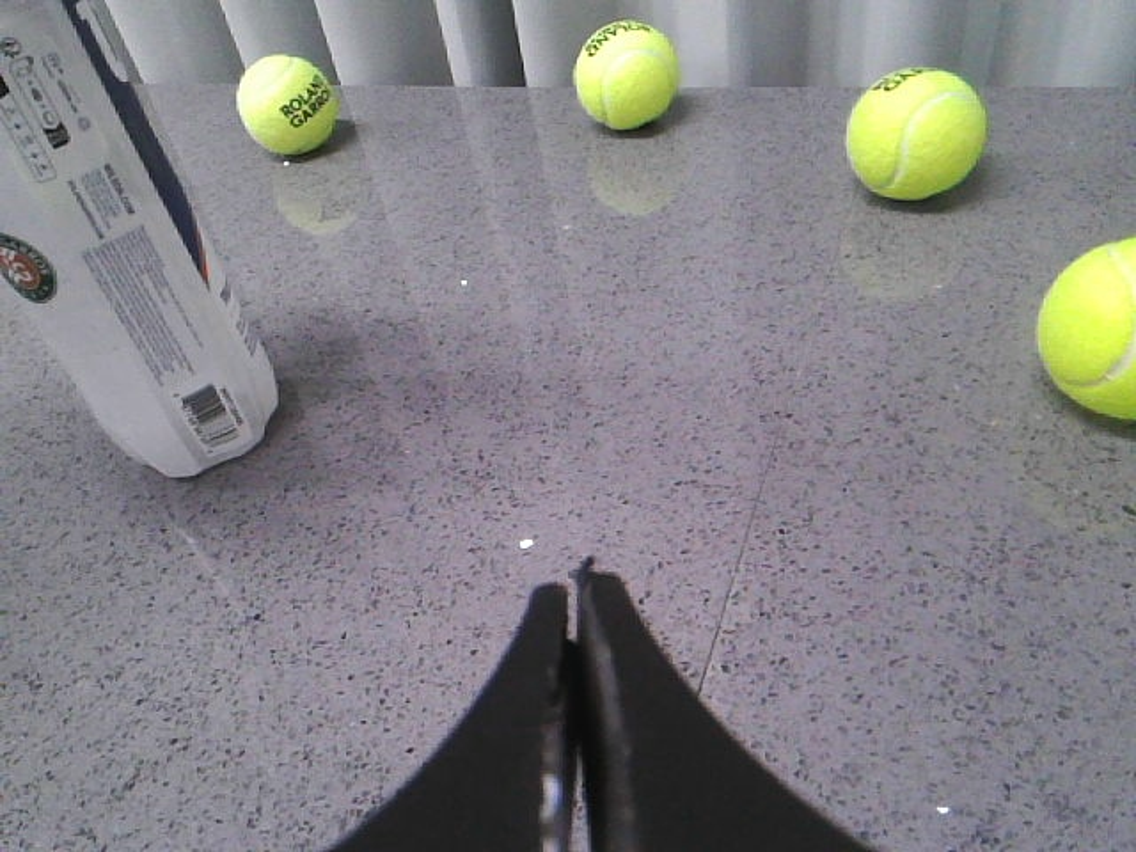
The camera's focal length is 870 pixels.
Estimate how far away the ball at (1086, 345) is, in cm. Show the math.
Physical size ≈ 5.6 cm
Edges: (1086, 252), (1086, 409)
Size in pixels = 409 - 252 = 157 px
Depth = focal length * physical size / size in pixels = 870 * 5.6 / 157 = 31.0 cm
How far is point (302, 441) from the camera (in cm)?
39.1
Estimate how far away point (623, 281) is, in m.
0.448
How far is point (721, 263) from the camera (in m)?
0.445
